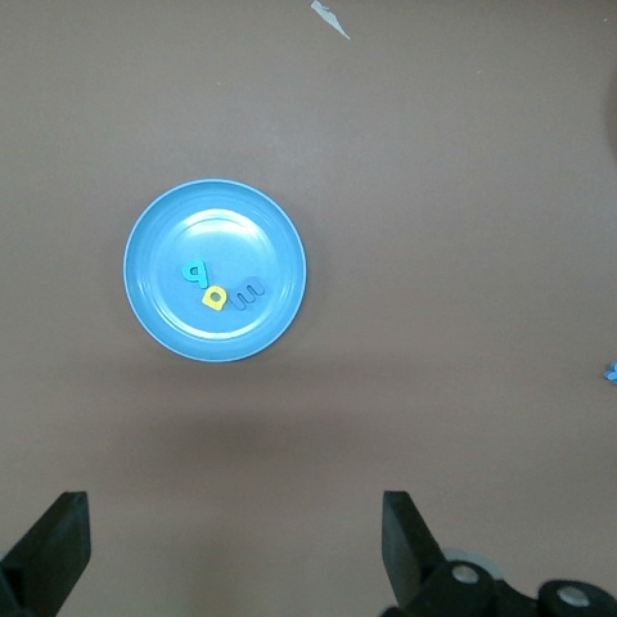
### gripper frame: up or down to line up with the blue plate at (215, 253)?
up

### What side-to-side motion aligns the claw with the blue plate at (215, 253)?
5.0 cm to the left

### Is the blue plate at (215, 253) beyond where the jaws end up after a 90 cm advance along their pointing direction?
no

